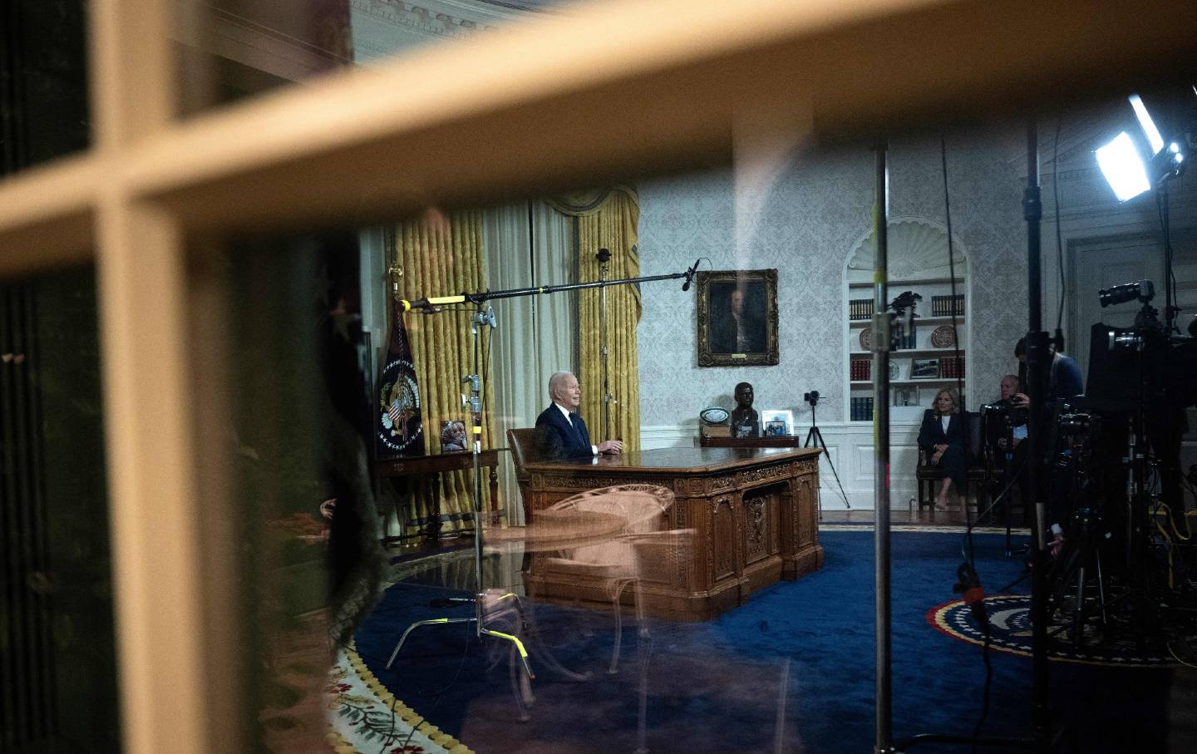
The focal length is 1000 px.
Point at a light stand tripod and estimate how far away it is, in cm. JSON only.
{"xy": [476, 441], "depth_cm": 483.9}
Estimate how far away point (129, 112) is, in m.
1.641
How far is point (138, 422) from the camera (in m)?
1.660
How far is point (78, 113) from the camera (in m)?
2.098
